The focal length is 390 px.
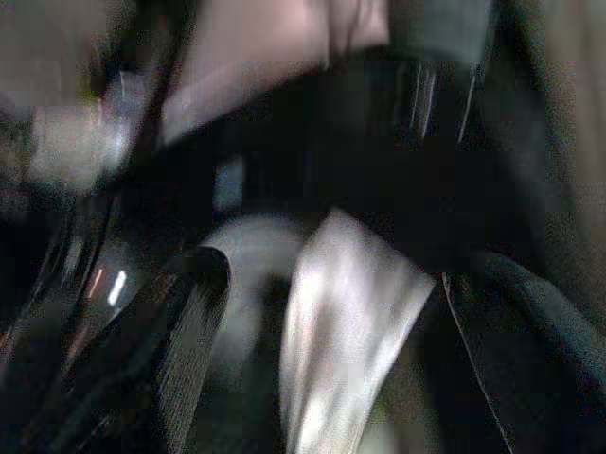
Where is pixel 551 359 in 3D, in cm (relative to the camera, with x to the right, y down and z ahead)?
(4.0, 2.2, 6.3)

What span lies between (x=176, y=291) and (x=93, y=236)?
41.8cm

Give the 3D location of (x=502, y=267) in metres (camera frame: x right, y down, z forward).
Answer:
(0.042, 0.009, 0.082)

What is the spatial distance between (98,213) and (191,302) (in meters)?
0.425

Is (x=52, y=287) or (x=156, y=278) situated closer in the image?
(x=156, y=278)

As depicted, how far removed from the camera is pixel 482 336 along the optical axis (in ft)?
0.281

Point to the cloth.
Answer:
(341,331)

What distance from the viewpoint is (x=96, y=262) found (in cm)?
43.3

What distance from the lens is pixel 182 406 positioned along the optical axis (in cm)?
7.1

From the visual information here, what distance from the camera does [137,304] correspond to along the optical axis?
72 mm

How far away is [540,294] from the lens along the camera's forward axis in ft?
0.236

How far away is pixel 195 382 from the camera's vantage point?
0.260 ft

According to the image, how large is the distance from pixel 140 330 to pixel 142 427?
0.049 feet

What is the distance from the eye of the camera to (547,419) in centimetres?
6.3

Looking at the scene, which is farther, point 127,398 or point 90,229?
point 90,229

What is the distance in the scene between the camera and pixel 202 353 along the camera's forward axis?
3.27 inches

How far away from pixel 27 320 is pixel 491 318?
0.438 meters
